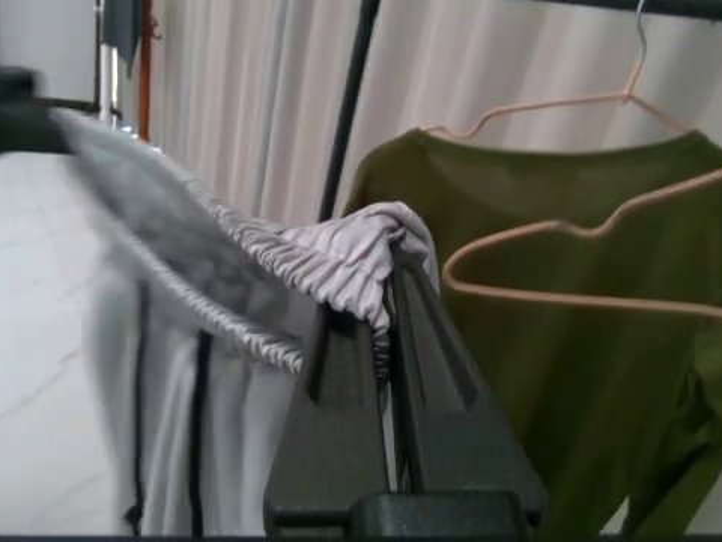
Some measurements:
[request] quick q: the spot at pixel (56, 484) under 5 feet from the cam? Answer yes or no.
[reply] Yes.
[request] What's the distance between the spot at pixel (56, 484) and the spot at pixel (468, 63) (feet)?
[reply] 4.8
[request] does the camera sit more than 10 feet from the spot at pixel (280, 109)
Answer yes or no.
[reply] No.
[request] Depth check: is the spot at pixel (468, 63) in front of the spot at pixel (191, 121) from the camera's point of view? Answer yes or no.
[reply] Yes.
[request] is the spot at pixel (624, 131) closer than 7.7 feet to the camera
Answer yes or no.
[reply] Yes.
